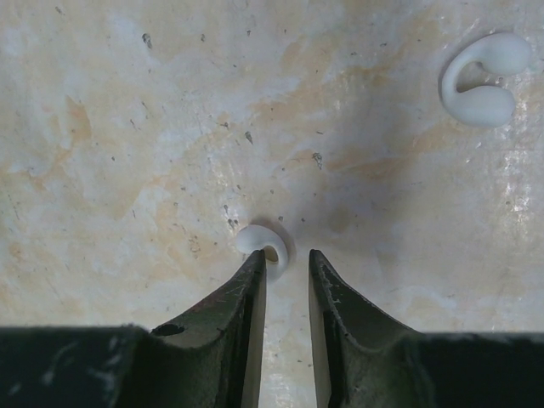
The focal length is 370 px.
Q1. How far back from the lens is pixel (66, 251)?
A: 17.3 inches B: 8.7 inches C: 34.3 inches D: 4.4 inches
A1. B

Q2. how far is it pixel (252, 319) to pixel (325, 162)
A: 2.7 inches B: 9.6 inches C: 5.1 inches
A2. A

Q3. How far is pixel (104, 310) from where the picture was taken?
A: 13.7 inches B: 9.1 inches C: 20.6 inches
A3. B

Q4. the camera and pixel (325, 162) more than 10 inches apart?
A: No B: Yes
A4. A

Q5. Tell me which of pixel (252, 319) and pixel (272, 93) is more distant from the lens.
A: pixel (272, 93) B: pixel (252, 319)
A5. A

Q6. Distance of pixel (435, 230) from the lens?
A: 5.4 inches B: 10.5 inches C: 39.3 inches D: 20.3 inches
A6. A

